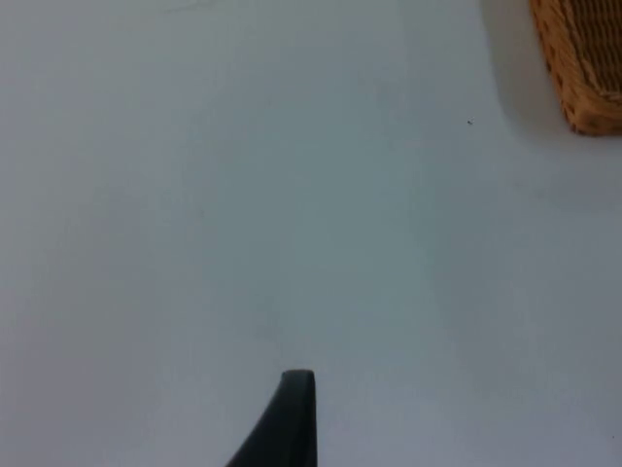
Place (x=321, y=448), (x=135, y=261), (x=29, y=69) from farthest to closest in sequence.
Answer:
(x=29, y=69), (x=135, y=261), (x=321, y=448)

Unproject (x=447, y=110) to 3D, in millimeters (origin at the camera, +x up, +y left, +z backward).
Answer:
(103, -102, -460)

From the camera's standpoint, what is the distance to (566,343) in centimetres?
39.1

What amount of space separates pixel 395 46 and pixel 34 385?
1.182 feet

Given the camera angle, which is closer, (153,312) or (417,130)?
(153,312)

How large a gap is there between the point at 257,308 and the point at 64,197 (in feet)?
0.53

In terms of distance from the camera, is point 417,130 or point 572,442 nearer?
point 572,442

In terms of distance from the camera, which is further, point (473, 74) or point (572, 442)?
point (473, 74)

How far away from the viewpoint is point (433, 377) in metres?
0.38

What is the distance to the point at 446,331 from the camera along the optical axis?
392 mm

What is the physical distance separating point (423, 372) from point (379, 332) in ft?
0.12

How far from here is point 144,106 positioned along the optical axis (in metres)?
0.46

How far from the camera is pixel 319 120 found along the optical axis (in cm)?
45.4

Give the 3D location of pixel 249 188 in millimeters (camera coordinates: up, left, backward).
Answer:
(40, 47, -430)

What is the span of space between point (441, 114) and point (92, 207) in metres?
0.27

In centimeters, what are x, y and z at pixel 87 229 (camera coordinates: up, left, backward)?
(1.0, 15.7, -41.5)

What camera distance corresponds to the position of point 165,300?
0.40 metres

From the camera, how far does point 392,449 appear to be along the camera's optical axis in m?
0.36

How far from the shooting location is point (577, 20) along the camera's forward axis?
47.8 centimetres

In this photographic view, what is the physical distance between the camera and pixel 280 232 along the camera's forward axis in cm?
41.7

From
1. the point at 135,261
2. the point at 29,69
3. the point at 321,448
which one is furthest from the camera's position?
the point at 29,69

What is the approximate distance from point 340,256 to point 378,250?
0.03 meters

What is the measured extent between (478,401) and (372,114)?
22.2 cm
